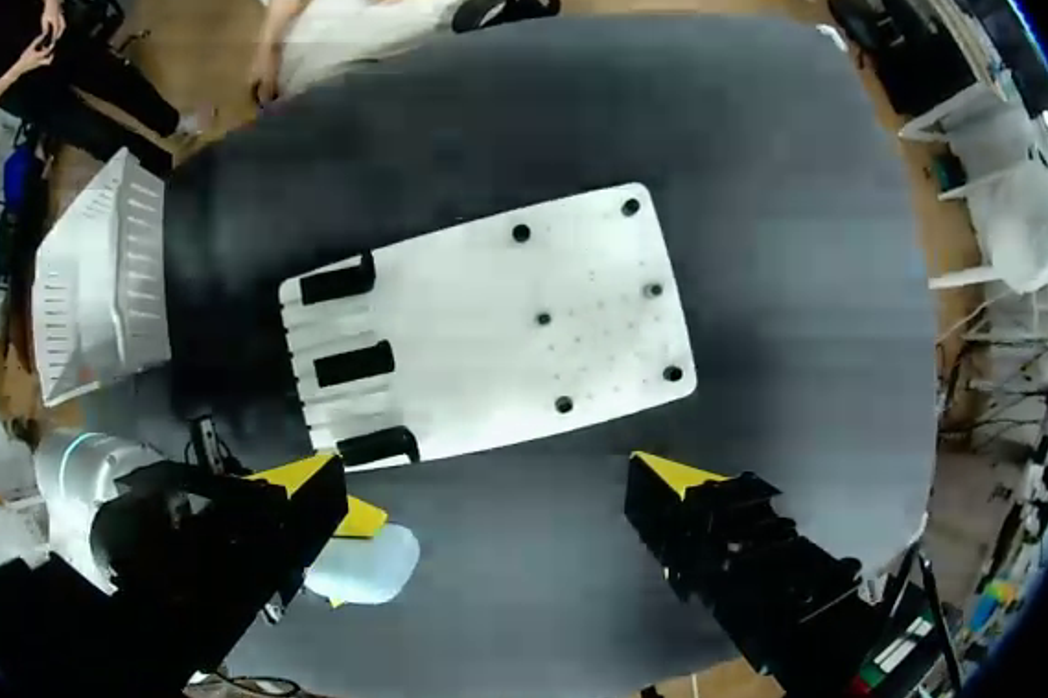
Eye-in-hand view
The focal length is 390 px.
Prompt: How far do you reckon the case seen at (365, 564) is from the board seen at (522, 328) (cm)? Round it. Spell it out.
Response: Eighteen centimetres

Prompt: Would you say the board is wider than 40 centimetres?
Response: No

Prompt: what is distance of the case to the camera
In cm, please. Round it. Spell it out.
Response: Thirteen centimetres

